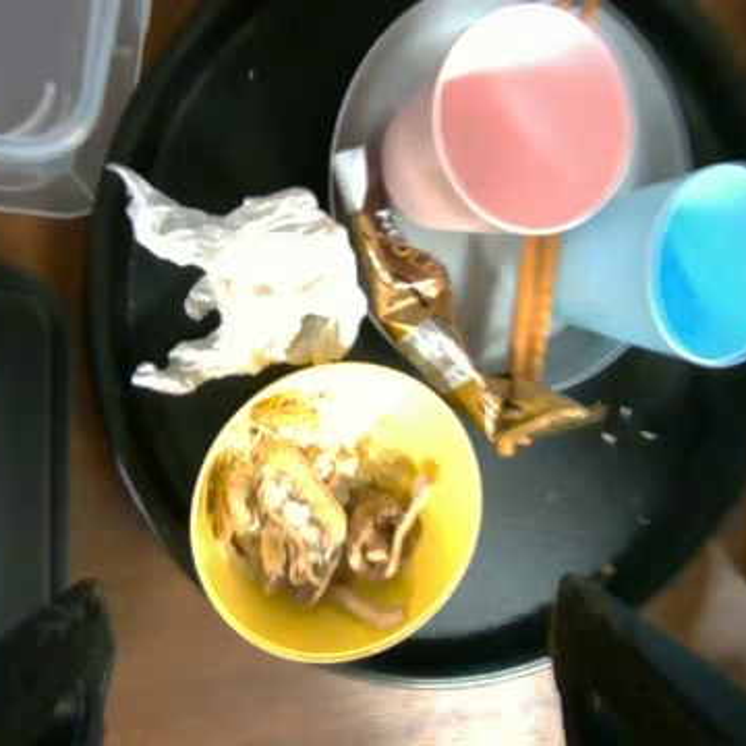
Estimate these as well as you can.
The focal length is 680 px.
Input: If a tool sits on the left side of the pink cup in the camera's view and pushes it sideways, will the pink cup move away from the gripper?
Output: Yes
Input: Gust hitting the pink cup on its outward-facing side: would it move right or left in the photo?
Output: Left
